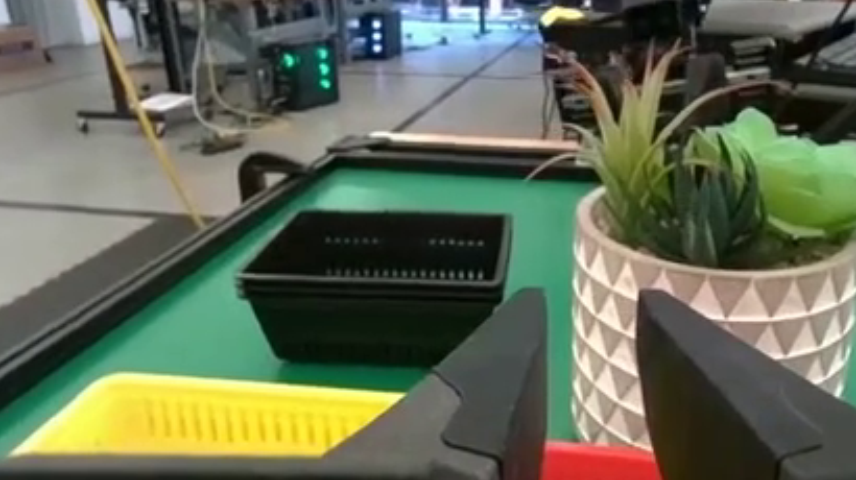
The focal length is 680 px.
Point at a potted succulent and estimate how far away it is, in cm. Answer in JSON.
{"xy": [727, 211], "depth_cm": 26.8}
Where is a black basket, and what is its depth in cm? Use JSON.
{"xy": [370, 286], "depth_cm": 39.1}
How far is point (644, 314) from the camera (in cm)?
9.9
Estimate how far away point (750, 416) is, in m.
0.066
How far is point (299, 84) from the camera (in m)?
4.804
